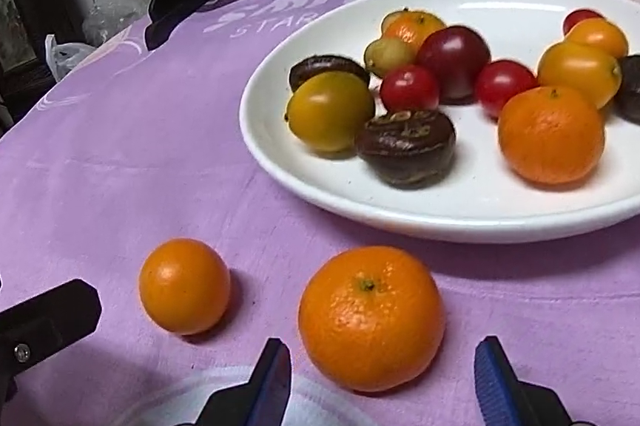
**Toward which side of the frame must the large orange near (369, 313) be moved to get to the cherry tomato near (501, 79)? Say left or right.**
Right

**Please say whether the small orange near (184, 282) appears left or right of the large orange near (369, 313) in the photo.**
Left

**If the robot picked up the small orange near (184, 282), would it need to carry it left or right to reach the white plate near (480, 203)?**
Right

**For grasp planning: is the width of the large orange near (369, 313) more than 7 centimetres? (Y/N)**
N

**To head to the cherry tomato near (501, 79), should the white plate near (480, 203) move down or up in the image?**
Up

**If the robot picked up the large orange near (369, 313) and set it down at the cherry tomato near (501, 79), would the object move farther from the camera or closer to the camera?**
Farther

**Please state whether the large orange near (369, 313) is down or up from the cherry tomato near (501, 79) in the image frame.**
Down

